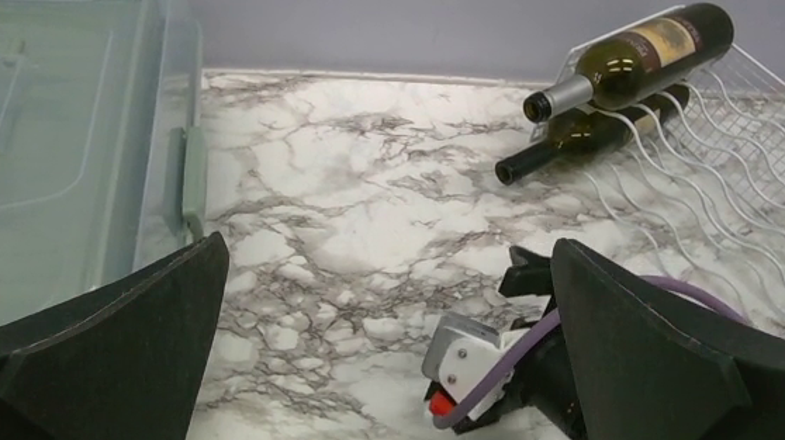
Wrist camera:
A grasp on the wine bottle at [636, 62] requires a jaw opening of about 2.8 inches.
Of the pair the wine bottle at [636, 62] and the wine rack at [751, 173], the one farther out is the wine rack.
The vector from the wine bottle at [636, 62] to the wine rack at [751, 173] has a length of 12.3 inches.
